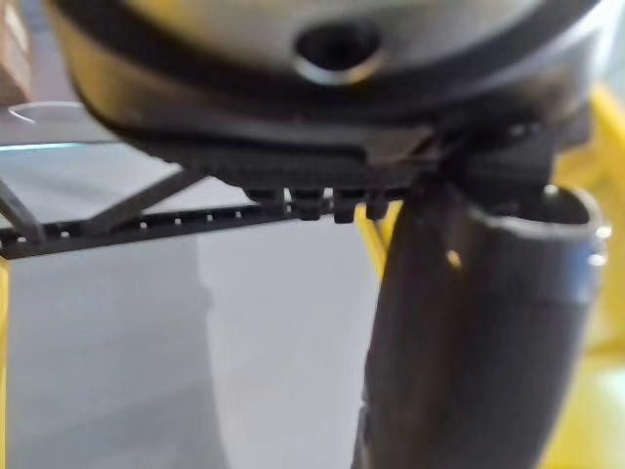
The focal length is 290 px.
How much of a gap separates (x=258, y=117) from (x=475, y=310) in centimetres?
4.6

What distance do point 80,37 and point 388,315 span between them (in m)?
0.067

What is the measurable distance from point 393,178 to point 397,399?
4.5 cm

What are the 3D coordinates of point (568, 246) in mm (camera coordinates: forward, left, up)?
(37, -31, 1)

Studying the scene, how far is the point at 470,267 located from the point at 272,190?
5.8cm

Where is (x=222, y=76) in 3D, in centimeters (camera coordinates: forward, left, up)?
(4.4, 1.6, 2.7)

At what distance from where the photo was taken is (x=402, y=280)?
58 mm

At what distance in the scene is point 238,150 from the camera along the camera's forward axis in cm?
5.4

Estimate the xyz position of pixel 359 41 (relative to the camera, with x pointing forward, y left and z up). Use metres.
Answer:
(0.045, -0.005, 0.032)

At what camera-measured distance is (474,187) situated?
0.157 feet

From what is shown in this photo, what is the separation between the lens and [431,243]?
0.168 ft

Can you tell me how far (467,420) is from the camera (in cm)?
4.9

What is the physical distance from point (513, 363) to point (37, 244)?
691 millimetres

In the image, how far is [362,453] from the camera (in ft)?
0.233

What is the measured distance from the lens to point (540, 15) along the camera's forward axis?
0.039 meters

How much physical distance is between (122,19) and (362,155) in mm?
40

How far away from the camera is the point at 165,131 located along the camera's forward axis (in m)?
0.050

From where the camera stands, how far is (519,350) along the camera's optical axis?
0.044 metres
